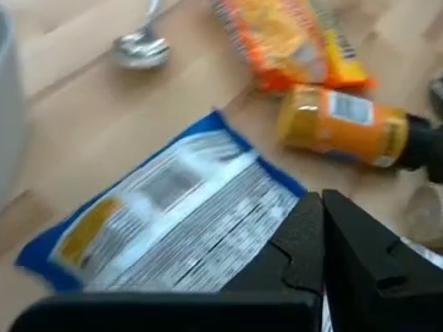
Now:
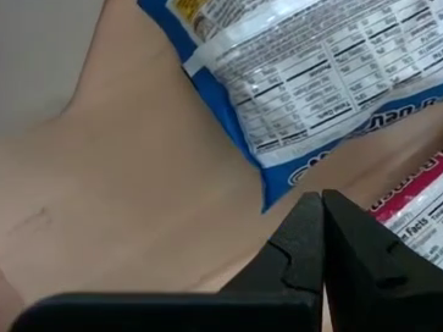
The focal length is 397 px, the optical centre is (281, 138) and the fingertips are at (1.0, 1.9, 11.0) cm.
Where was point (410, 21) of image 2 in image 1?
[252, 214]
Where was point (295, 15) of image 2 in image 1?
[170, 232]
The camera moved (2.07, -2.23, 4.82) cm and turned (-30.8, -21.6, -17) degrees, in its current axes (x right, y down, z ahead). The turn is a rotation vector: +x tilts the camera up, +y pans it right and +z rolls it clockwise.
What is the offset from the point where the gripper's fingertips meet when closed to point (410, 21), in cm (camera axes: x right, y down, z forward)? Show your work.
Same point in image 1: (252, 214)
Lens distortion: small, but the shift is too small to rely on once the turn is undone
Estimated depth ≈ 16.5 cm
Right of the camera = (x - centre x) × depth / focal length = (410 - 281) × 16.5 / 397 = 5.4 cm
Down from the camera = (y - centre y) × depth / focal length = (21 - 138) × 16.5 / 397 = -4.9 cm
From the fingertips = (right, down, depth) - fingertips = (5.4, -4.9, 16.5) - (1.0, 1.9, 11.0) = (4.4, -6.8, 5.5) cm
Between the fingers? no
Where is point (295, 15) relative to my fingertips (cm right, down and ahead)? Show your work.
Same point in image 1: (170, 232)
Lens distortion: small
Corrected for the turn = (170, 232) rotated by (30.8, 21.6, 17) degrees = (333, 0)
Disparity in x = 333 - 295 = 38 px
Pixels from centre = 333 - 281 = 52 px
Depth = (focal length × move right - pixels from centre × move ahead) / disparity = (397 × 2.07 - 52 × 4.82) / 38 = (821.79 - 250.64) / 38 = 571.15 / 38 = 15.0 cm
Right of the camera = (x - centre x) × depth / focal length = (295 - 281) × 15.0 / 397 = 0.5 cm
Down from the camera = (y - centre y) × depth / focal length = (15 - 138) × 15.0 / 397 = -4.6 cm
From the fingertips = (right, down, depth) - fingertips = (0.5, -4.6, 15.0) - (1.0, 1.9, 11.0) = (-0.5, -6.5, 4.0) cm
Between the fingers? no
